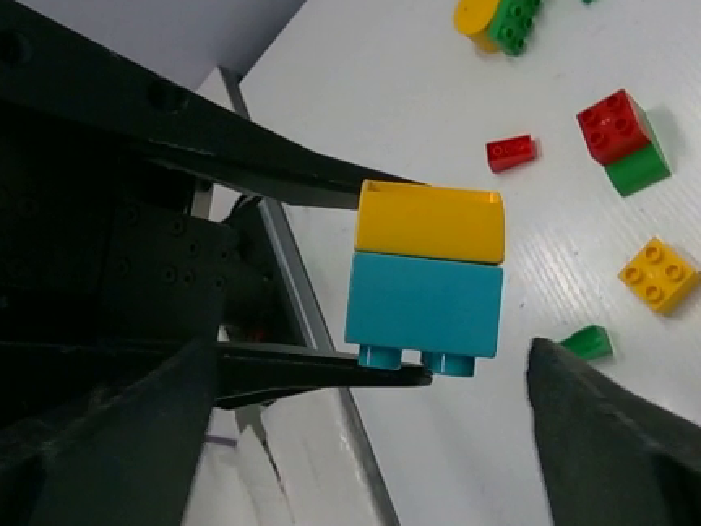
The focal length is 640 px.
**Looking at this photo, is point (416, 103) farther from the camera than point (10, 283)?
a: No b: Yes**
b

**Along the viewing direction, how far away is point (625, 366)?
a: 8.2 cm b: 3.8 cm c: 37.1 cm d: 17.4 cm**
c

**What is the depth value of point (179, 487)?
a: 7.9 cm b: 12.6 cm**
b

**Given point (698, 31) and point (116, 424), return the one farther from the camera.
a: point (698, 31) b: point (116, 424)**
a

